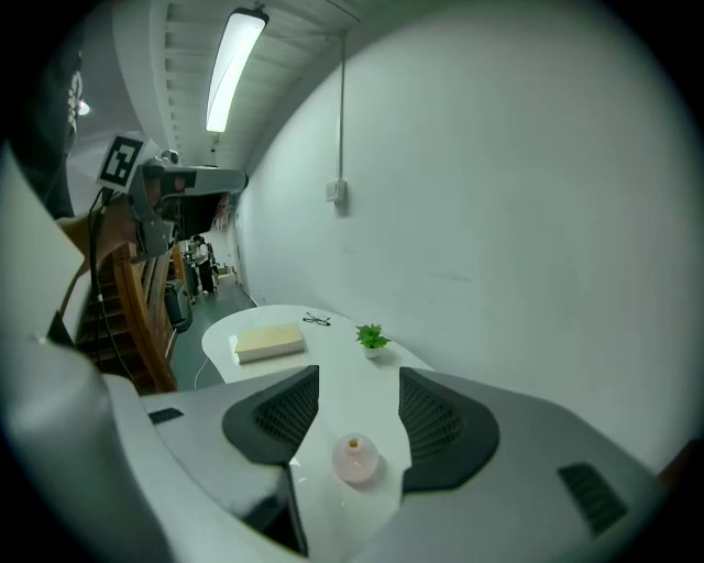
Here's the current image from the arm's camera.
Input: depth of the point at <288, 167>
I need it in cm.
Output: It's about 104.3 cm away.
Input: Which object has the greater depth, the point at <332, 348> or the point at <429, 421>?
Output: Probably the point at <332, 348>.
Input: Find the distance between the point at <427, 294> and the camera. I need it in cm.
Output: That's 48.5 cm.
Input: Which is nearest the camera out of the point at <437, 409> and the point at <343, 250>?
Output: The point at <437, 409>, I think.
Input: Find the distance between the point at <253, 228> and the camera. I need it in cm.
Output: 203.8 cm.
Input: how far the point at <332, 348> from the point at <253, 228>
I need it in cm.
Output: approx 221.4 cm
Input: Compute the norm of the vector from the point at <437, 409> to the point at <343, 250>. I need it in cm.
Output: It comes to 71.0 cm.
